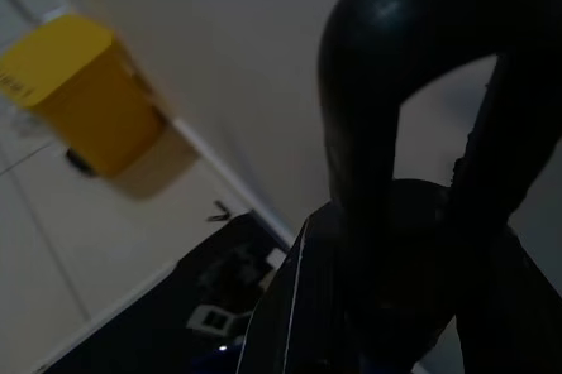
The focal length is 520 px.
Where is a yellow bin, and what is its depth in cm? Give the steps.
Pixel: (66, 72)
Endpoints: (52, 127), (120, 49)
Apparent span = √((120 − 52)² + (127 − 49)²) = 103 px
Physical span ≈ 18.6 cm
Depth = focal length × physical span ÷ apparent span = 520 × 18.6 ÷ 103 = 93.9 cm
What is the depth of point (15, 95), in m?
0.912
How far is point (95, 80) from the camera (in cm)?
95.0
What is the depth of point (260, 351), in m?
0.066
